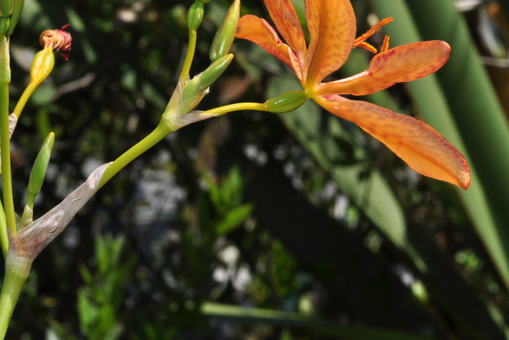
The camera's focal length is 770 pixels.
The flower stamen at x=368, y=34 is at a depth of 0.17 meters.
A string stretched from the dry papery sheath at x=50, y=223 to the spotted orange petal at x=404, y=139 would measure 0.06 meters.
The distance from the camera to the orange flower at x=337, y=52 comes out to 0.15 meters.
